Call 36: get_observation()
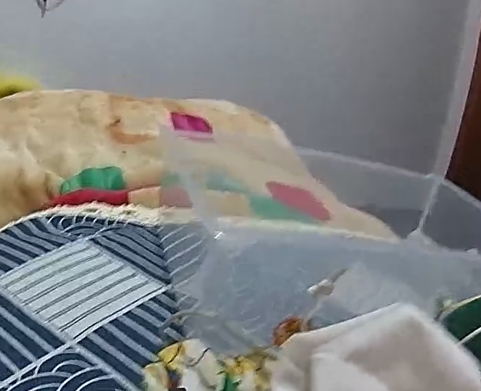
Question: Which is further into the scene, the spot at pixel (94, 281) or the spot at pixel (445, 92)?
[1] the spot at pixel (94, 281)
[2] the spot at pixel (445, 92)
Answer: 2

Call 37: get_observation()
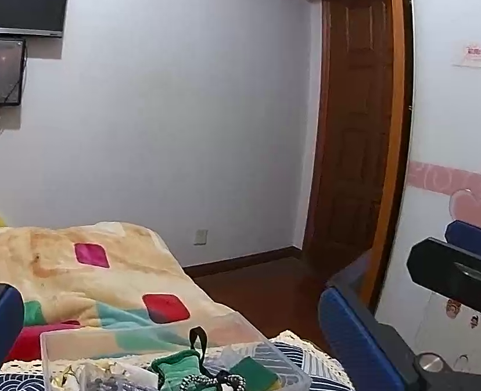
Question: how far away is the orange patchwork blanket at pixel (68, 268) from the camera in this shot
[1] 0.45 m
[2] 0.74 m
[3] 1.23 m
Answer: 2

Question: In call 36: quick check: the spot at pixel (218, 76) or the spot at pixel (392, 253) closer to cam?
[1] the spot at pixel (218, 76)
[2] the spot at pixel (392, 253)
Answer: 2

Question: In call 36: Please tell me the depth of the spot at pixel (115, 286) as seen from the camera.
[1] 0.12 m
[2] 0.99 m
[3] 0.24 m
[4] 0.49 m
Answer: 3

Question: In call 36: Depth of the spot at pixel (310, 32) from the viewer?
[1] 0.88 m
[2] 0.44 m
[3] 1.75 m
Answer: 3

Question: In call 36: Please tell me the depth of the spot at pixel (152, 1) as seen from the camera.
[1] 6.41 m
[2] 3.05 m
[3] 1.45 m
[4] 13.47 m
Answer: 3

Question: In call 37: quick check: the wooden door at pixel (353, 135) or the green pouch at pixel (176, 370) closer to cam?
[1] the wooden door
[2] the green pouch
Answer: 2

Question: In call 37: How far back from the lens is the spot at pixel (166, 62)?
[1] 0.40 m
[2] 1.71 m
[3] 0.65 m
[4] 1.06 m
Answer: 2

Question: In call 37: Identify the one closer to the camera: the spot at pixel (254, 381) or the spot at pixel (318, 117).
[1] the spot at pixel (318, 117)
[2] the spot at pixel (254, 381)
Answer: 2

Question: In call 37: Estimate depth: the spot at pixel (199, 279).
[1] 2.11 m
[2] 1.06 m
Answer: 1

